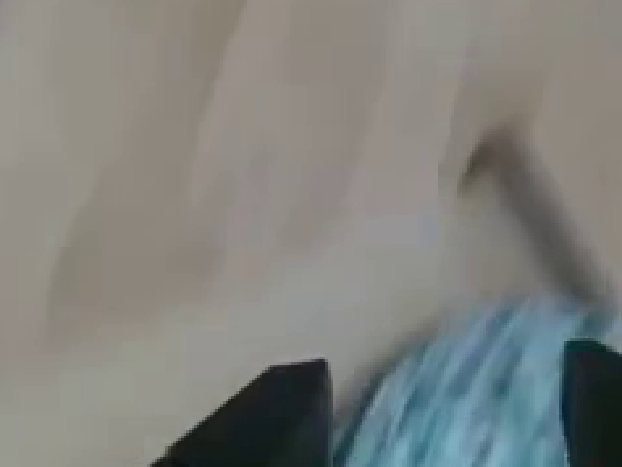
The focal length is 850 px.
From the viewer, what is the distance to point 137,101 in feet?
1.584

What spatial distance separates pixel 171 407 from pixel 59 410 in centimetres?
5.6

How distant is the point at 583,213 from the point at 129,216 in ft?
0.840

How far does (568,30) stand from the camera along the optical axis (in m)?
0.516

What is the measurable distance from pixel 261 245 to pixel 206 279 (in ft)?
0.114

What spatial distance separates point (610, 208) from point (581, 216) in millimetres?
19

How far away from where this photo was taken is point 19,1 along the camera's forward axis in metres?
0.493

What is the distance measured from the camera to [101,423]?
43.7 cm

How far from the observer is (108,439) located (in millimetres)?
435

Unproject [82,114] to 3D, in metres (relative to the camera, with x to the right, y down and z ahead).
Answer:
(-0.126, -0.066, 0.479)

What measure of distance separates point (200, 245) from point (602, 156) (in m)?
0.240

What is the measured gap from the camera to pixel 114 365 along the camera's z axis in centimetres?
44.5

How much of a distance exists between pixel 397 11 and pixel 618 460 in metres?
0.453

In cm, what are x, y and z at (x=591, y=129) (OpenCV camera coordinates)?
(16.8, -6.2, 49.9)

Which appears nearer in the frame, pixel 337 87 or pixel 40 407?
pixel 40 407

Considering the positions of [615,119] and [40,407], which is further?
[615,119]

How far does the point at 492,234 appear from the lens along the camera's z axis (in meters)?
0.477

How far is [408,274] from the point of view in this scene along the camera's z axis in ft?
1.537

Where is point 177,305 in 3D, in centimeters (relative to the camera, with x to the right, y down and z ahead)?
(-7.0, 3.8, 45.5)

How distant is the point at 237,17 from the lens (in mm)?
501
